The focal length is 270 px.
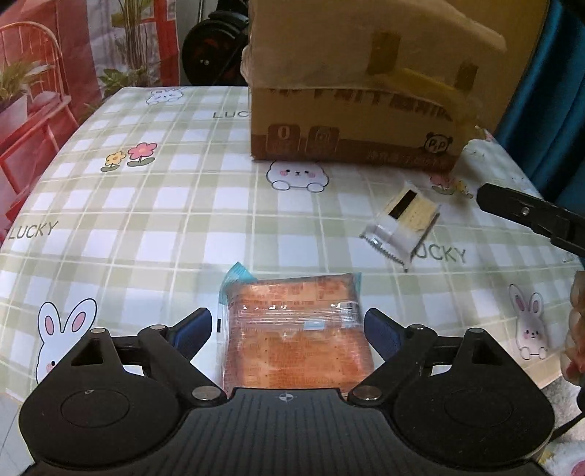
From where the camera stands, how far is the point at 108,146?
312 mm

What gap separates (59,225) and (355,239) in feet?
1.073

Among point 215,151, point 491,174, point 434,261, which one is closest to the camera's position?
point 434,261

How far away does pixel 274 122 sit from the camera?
0.866 ft

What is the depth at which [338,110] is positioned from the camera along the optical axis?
0.256 meters

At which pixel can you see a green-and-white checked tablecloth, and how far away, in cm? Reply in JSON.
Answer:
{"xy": [153, 204], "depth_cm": 25.5}

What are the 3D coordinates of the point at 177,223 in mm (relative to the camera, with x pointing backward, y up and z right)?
(-246, 21, -104)

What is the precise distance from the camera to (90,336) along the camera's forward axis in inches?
2.95

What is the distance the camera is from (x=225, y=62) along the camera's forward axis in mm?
1059

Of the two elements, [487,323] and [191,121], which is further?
[191,121]

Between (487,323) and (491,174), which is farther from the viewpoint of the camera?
(491,174)

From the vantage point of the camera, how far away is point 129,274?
0.209 metres

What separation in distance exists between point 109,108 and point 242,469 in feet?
1.854

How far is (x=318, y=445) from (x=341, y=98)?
280mm

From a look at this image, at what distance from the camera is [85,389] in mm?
49

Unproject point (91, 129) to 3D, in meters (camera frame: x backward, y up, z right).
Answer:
(-0.343, 0.197, -0.332)

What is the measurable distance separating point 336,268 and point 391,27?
23.3cm

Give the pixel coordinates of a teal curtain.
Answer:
(551, 91)

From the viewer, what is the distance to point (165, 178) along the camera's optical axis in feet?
0.916
